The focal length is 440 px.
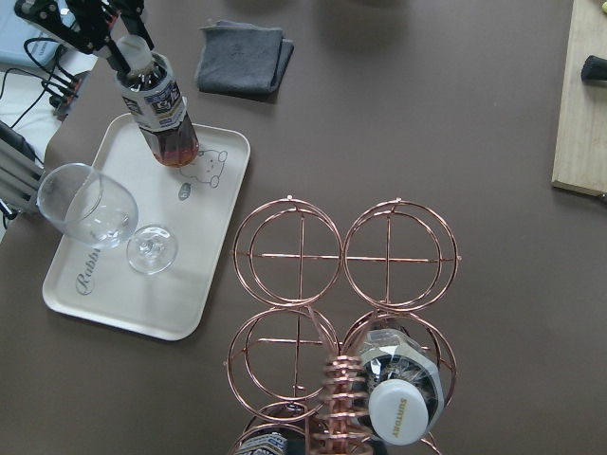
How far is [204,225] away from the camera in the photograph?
61.0 centimetres

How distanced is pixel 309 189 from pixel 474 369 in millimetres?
311

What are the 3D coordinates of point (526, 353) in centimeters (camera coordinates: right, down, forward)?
(26.7, 14.8, 52.9)

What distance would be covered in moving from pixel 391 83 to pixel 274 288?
352 millimetres

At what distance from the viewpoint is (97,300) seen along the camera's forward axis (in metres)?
0.587

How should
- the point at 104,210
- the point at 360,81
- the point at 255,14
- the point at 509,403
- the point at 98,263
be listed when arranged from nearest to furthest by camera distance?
1. the point at 104,210
2. the point at 509,403
3. the point at 98,263
4. the point at 360,81
5. the point at 255,14

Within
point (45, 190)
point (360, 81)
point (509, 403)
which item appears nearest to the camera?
point (45, 190)

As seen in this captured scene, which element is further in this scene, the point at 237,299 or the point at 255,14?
the point at 255,14

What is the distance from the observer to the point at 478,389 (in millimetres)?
520

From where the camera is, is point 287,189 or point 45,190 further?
point 287,189

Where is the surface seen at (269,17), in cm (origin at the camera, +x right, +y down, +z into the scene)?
(-5.6, -34.6, 71.8)

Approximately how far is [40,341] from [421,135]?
588 mm

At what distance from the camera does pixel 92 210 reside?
1.464 feet

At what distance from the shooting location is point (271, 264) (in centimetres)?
58.6

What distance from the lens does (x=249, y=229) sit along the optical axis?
0.605m

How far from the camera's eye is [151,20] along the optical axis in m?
0.733

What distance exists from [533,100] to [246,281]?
0.484 metres

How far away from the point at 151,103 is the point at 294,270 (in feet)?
0.871

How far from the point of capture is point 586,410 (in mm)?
504

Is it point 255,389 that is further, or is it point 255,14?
point 255,14

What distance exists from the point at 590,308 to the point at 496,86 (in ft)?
1.091

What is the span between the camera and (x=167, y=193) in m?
0.630

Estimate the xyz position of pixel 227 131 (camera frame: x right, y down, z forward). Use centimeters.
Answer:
(-11.3, -14.5, 64.8)
